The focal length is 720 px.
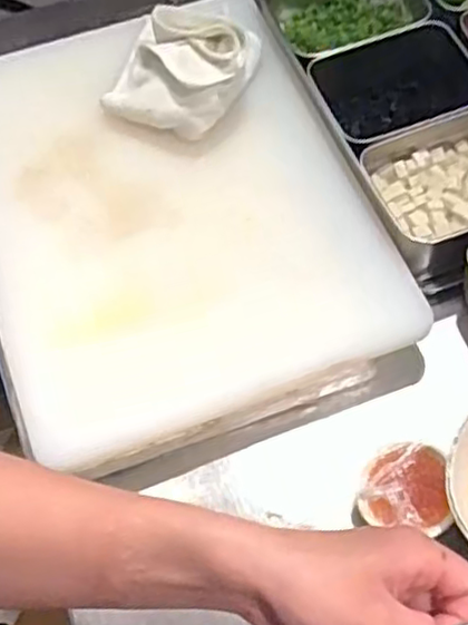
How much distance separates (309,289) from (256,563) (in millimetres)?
268

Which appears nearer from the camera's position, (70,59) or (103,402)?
(103,402)

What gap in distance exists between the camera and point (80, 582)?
1.110 feet

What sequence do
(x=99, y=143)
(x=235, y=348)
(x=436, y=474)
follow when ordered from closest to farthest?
(x=436, y=474) → (x=235, y=348) → (x=99, y=143)

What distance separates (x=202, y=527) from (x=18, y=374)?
25.6 cm

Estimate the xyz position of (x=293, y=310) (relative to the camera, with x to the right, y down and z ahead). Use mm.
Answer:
(44, -1, 539)

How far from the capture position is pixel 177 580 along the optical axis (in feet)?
1.096

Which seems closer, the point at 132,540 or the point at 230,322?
the point at 132,540

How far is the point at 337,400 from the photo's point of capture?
54.8cm

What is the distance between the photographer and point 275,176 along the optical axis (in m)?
0.597

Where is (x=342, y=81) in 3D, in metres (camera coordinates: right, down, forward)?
(0.097, -0.199, 0.665)

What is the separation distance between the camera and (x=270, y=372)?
0.514m

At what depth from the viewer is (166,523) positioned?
0.333 meters

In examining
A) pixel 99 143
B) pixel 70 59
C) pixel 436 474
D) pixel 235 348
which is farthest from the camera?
pixel 70 59

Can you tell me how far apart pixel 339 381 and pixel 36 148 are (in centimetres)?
31.2

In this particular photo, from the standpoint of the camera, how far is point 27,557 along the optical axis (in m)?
0.335

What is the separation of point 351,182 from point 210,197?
0.113 metres

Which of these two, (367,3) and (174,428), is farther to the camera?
(367,3)

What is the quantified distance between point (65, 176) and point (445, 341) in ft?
1.082

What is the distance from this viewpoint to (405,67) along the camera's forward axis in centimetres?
66.4

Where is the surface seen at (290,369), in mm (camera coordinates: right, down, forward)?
(40, 41, 513)

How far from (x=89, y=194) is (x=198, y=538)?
0.353 metres

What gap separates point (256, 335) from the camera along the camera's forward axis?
53.5cm
